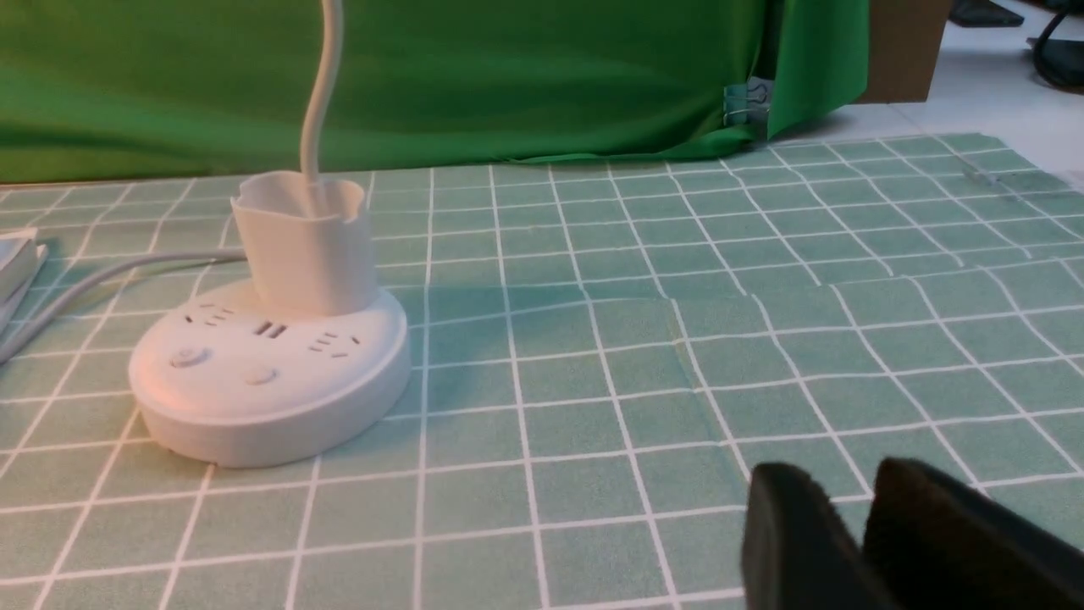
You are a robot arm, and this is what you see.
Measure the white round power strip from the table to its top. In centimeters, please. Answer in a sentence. It stands 3.3 centimeters high.
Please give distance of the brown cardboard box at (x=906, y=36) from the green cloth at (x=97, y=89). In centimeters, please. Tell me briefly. ~69.1 centimeters
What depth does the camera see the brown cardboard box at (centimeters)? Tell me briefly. Somewhere near 71.7 centimeters.
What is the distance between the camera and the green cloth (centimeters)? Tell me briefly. Roughly 58.6 centimeters from the viewpoint.
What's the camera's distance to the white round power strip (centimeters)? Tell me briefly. Close to 35.8 centimeters.
